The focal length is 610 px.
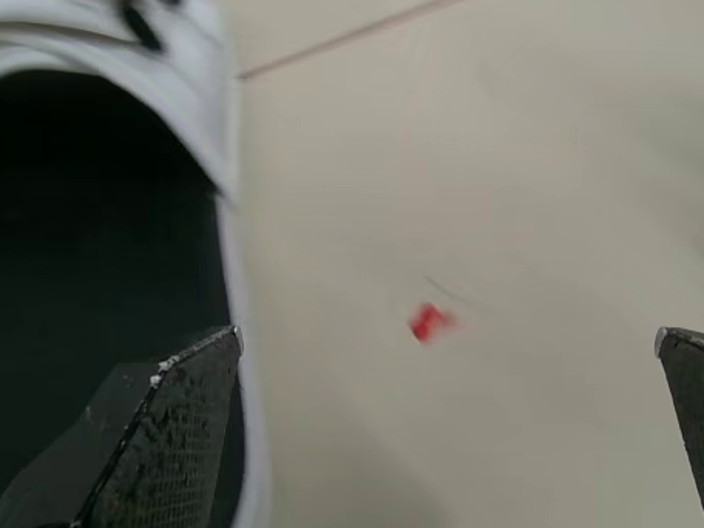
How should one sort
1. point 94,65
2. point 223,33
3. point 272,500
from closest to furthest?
point 272,500 → point 94,65 → point 223,33

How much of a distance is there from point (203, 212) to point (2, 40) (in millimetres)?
66

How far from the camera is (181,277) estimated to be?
0.176m

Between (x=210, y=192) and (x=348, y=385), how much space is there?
0.268 feet

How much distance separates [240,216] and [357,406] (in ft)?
0.245

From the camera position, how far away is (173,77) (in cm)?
19.0

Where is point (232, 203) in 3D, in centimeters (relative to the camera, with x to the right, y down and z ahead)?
(-3.7, -1.9, 19.7)

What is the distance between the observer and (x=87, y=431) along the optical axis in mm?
66

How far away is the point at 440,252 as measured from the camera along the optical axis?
7.51 inches

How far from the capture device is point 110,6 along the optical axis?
17.5cm

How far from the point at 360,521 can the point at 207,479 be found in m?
0.056

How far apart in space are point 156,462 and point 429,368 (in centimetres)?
10.1

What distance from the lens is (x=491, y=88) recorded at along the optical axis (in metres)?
0.254

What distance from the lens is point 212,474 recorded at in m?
0.089

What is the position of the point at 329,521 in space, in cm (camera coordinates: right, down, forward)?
(-0.5, 5.6, 13.0)

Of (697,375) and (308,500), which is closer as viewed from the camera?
(697,375)

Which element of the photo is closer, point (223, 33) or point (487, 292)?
point (487, 292)

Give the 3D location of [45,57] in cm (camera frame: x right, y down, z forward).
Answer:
(-7.9, -5.3, 16.5)

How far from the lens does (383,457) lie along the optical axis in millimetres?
142

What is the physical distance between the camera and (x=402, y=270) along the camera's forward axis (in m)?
0.185

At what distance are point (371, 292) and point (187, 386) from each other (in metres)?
0.102

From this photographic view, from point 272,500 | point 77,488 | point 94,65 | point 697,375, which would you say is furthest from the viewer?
point 94,65

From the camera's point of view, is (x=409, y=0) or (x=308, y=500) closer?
(x=308, y=500)
